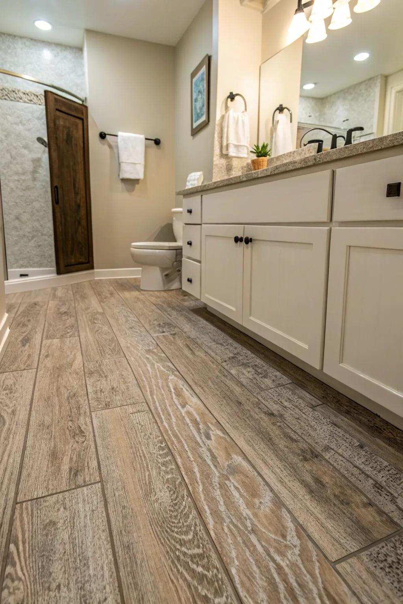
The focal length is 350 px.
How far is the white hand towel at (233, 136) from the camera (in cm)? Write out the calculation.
Edge pixels: (232, 108), (232, 157)
Physical size ~ 33.4 cm
Apparent size = 157 - 108 = 49 px
Distance from the camera = focal length * physical size / apparent size = 350 * 33.4 / 49 = 238.6 cm
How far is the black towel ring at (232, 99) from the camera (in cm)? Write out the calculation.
Edge pixels: (225, 102), (246, 102)
Physical size ~ 14.4 cm
Apparent size = 246 - 225 = 21 px
Distance from the camera = focal length * physical size / apparent size = 350 * 14.4 / 21 = 240.0 cm
